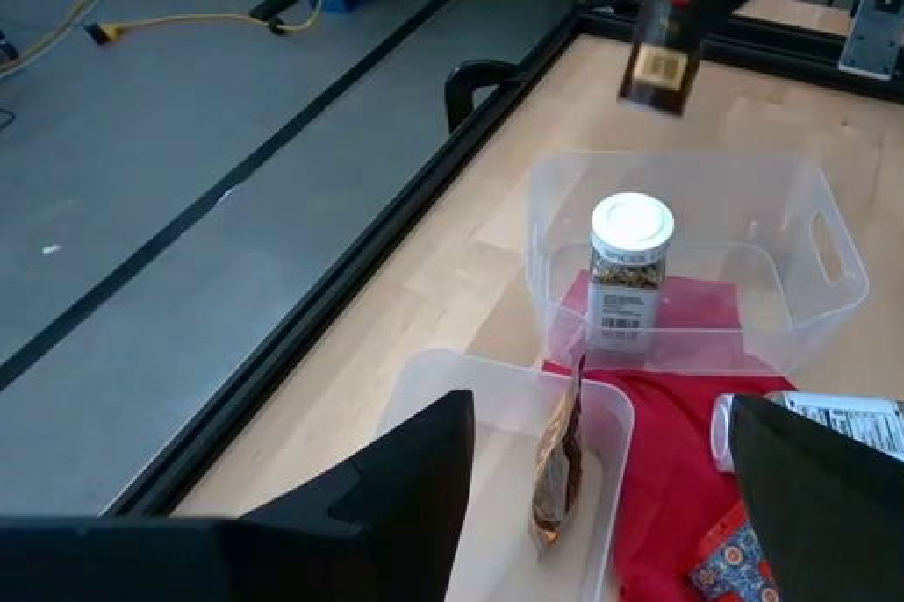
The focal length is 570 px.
To grasp the dark brown packet seen at [662, 67], the jaws have to slide right.
In my own camera frame, to point at the dark brown packet seen at [662, 67] I have to go up.
Along the gripper's pointing direction, the dark brown packet seen at [662, 67] lies ahead of the fingertips by 0.31 m.
